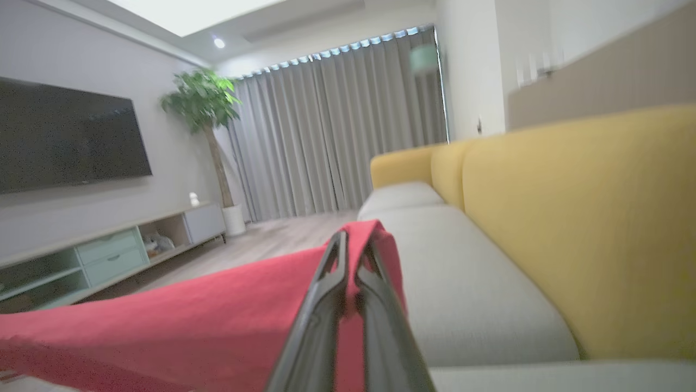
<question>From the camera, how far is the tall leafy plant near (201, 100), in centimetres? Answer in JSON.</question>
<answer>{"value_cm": 285.4}</answer>
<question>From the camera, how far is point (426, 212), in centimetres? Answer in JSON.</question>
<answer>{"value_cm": 129.4}</answer>
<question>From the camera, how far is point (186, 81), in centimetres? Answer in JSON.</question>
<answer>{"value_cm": 287.4}</answer>
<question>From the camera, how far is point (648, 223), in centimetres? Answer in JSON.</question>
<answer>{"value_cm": 35.9}</answer>
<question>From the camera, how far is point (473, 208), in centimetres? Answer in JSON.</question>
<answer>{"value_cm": 123.7}</answer>
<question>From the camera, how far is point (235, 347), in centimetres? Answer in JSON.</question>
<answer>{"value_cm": 11.0}</answer>
